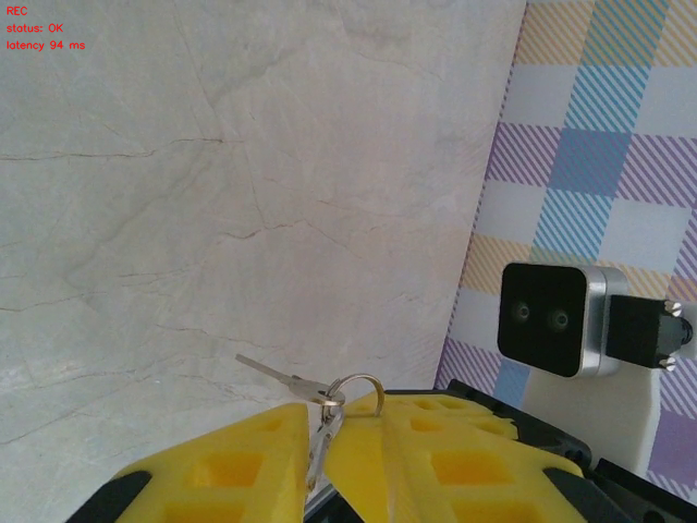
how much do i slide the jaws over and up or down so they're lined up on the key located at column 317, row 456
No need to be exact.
1 centimeter to the left and 3 centimeters down
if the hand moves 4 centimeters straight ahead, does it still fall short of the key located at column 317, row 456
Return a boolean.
false
